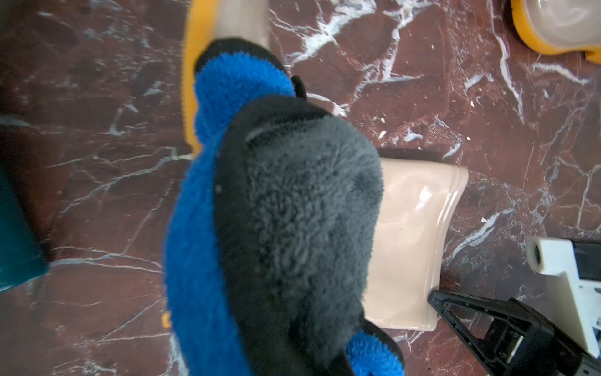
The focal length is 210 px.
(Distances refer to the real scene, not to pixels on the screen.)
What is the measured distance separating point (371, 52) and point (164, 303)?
30.0cm

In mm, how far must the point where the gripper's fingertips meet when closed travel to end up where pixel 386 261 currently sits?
165

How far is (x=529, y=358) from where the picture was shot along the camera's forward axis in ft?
0.60

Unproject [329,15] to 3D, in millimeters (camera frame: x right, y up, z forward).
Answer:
(30, 161, 210)

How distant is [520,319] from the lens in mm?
193

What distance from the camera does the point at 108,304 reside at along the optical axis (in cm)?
17.0

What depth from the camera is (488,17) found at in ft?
0.86

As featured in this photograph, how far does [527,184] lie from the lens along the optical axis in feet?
0.96

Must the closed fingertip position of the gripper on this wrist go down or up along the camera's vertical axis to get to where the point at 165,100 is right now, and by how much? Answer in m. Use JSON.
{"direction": "up", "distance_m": 0.119}

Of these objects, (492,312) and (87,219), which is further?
(492,312)

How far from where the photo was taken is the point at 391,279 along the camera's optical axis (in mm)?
232

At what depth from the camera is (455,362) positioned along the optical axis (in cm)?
26.8

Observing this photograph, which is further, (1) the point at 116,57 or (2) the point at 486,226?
(2) the point at 486,226

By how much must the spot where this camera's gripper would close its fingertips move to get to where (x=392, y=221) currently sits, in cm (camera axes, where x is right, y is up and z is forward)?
(10.1, 1.6, 13.2)

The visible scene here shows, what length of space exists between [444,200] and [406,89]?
125mm

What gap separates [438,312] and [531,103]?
0.29 metres

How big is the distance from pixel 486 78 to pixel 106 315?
0.46 m

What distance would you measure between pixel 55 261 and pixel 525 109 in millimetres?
533

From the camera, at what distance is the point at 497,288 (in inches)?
11.14

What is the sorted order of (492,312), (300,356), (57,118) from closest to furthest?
(300,356)
(57,118)
(492,312)

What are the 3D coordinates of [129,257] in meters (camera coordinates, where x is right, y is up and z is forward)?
(-0.140, -0.054, 0.173)

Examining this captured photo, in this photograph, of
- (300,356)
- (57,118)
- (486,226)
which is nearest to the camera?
(300,356)

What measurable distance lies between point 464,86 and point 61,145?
40.5 cm

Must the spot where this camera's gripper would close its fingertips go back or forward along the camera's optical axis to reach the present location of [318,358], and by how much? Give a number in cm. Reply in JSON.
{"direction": "back", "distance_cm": 4.2}

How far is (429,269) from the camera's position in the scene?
0.24 metres

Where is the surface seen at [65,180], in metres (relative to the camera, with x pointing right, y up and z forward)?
(-0.179, 0.005, 0.161)

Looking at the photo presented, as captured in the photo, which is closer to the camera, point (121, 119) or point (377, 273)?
point (121, 119)
